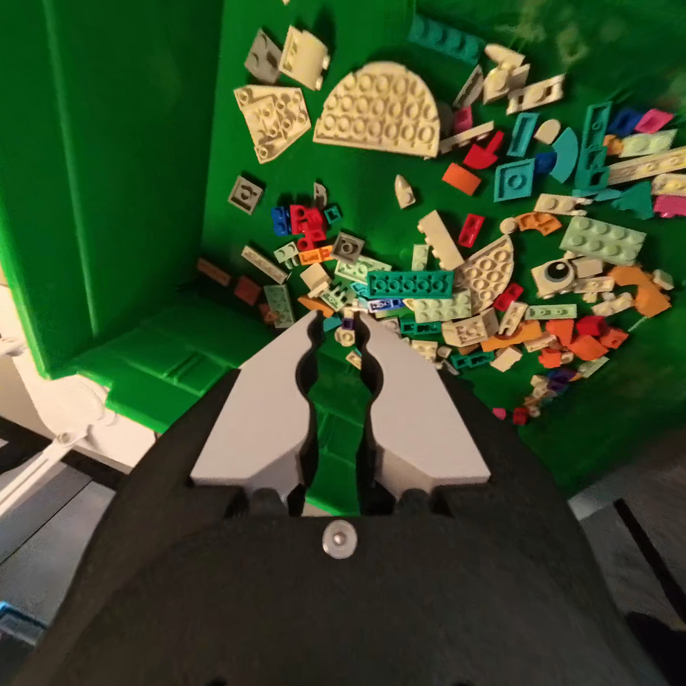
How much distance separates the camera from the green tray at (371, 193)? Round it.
Roughly 6 in from the viewpoint.
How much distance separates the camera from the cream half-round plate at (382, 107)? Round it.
Roughly 5 in from the viewpoint.
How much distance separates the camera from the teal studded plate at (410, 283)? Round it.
Roughly 7 in from the viewpoint.
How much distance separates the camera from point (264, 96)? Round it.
Roughly 6 in from the viewpoint.
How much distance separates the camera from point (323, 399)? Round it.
Roughly 7 in from the viewpoint.
